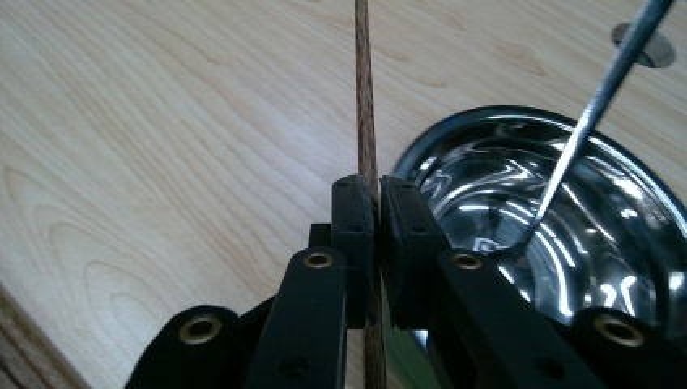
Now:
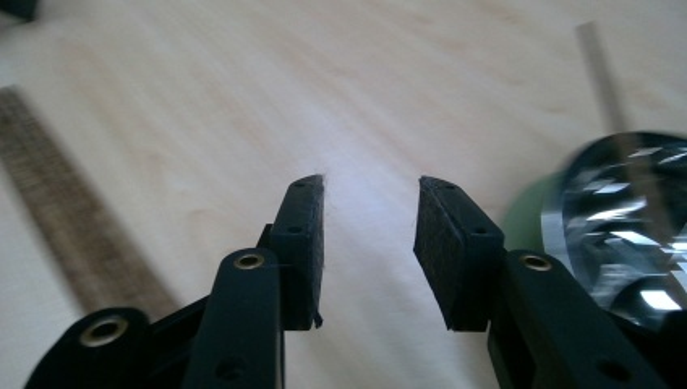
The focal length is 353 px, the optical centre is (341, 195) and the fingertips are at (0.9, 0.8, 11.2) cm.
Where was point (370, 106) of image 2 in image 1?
[248, 96]
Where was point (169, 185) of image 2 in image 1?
[26, 200]
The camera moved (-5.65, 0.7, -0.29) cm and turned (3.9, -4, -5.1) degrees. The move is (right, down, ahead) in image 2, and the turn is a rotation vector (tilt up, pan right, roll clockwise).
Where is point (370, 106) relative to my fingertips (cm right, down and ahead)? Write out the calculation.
Match in image 1: (248, 96)
Lens distortion: small
Corrected for the turn = (248, 96) rotated by (-3.9, 4, 5.1) degrees = (283, 116)
Disparity in x = 283 − 370 = -87 px
Pixels from centre = 283 − 341 = -58 px
Depth = (focal length × move right − pixels from centre × move ahead) ÷ disparity = (353 × (-5.65) − (-58) × (-0.29)) ÷ (-87) = (-1994.45 − 16.82) ÷ (-87) = -2011.27 ÷ (-87) = 23.1 cm
Right of the camera = (x − centre x) × depth ÷ focal length = (370 − 341) × 23.1 ÷ 353 = 1.9 cm
Down from the camera = (y − centre y) × depth ÷ focal length = (106 − 195) × 23.1 ÷ 353 = -5.8 cm
From the fingertips = (right, down, depth) − fingertips = (1.9, -5.8, 23.1) − (0.9, 0.8, 11.2) = (1.0, -6.6, 11.9) cm
Between the fingers? no
